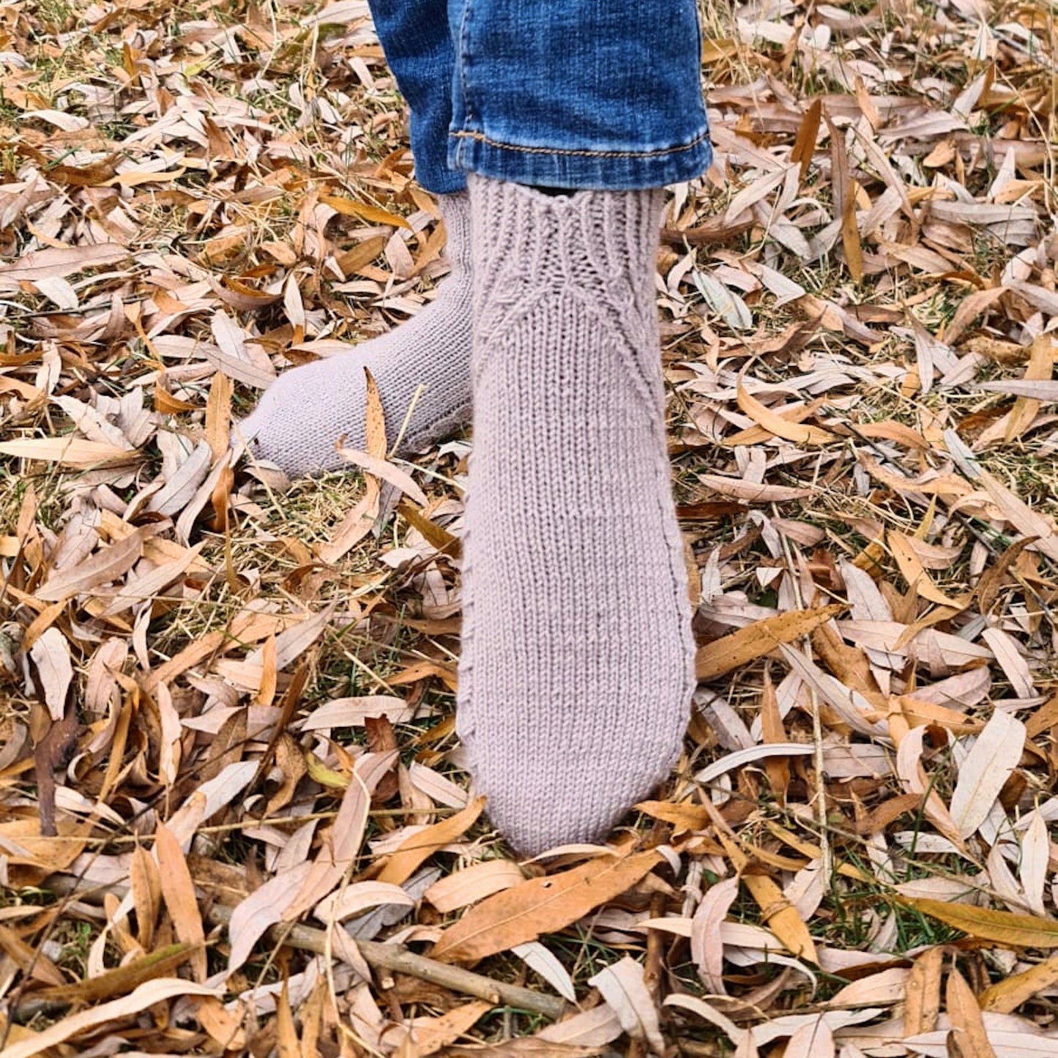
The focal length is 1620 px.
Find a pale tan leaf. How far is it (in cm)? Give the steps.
Pixel: (342, 835)
Edge pixels: (293, 919), (389, 753)
Size in the image = sqrt((389 - 293)^2 + (919 - 753)^2) = 192 px
Actual size: about 7.5 cm
Distance = focal length * actual size / size in the image = 1620 * 7.5 / 192 = 63.3 cm
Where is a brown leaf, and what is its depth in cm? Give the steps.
Pixel: (541, 907)
Edge pixels: (430, 953), (659, 854)
Size in the image = sqrt((659 - 430)^2 + (953 - 854)^2) = 249 px
Actual size: about 9.3 cm
Distance = focal length * actual size / size in the image = 1620 * 9.3 / 249 = 60.5 cm
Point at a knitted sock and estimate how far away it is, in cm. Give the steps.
Pixel: (567, 520)
Edge pixels: (567, 197), (572, 837)
Size in the image = sqrt((572 - 567)^2 + (837 - 197)^2) = 640 px
Actual size: about 25.1 cm
Distance = focal length * actual size / size in the image = 1620 * 25.1 / 640 = 63.5 cm
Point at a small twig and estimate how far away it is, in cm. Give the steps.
Pixel: (368, 951)
Edge pixels: (51, 879), (563, 1006)
Size in the image = sqrt((563 - 51)^2 + (1006 - 879)^2) = 528 px
Actual size: about 19.4 cm
Distance = focal length * actual size / size in the image = 1620 * 19.4 / 528 = 59.5 cm
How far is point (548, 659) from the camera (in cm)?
63.3
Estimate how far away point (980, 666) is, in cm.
70.4
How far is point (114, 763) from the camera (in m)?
0.66
